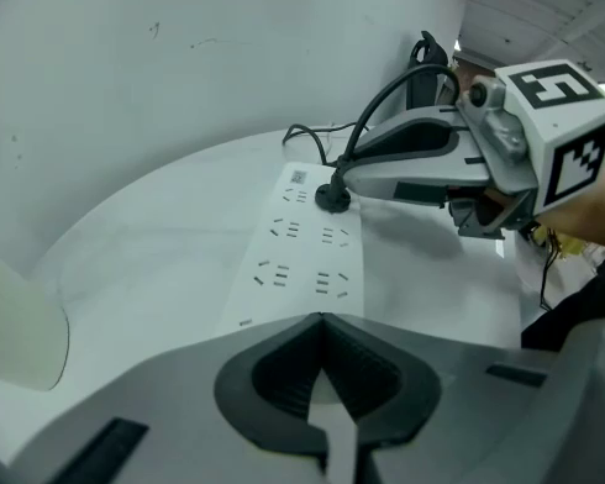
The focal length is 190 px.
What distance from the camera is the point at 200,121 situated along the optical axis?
281 millimetres

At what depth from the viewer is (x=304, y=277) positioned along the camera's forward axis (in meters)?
0.132

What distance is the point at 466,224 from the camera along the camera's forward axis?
0.133 meters

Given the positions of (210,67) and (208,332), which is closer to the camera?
(208,332)

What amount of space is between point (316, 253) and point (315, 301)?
1.51 inches

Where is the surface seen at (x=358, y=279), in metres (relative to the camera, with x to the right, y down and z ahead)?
(0.041, 0.028, 0.133)

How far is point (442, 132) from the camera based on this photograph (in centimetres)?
10.6

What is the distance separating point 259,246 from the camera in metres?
0.147

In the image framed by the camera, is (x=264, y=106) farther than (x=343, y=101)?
No

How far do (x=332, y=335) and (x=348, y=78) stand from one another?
2.217 feet

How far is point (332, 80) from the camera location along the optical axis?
0.415m

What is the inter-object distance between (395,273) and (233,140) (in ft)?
1.200

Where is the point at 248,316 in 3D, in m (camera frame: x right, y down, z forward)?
(-0.035, 0.048, 0.117)

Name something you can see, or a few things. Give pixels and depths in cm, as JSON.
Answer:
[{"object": "black plug", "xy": [333, 200], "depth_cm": 16.7}, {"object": "strip", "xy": [324, 274], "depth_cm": 13.4}]

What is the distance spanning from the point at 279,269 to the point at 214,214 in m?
0.123

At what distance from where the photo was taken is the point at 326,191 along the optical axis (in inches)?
6.77

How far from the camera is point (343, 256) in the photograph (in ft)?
0.475
